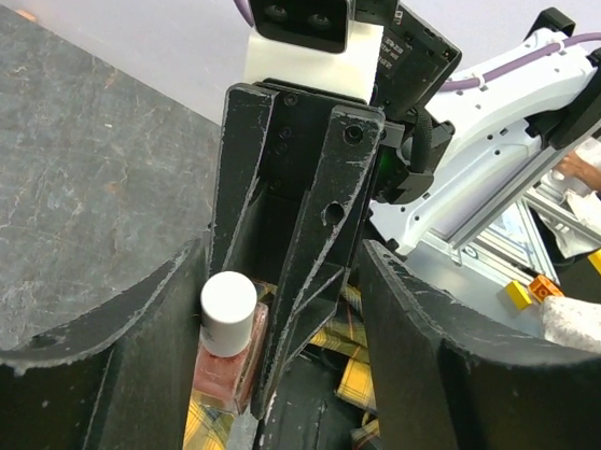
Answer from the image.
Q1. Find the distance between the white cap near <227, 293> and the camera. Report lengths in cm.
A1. 13.0

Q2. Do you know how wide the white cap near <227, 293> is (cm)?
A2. 1.4

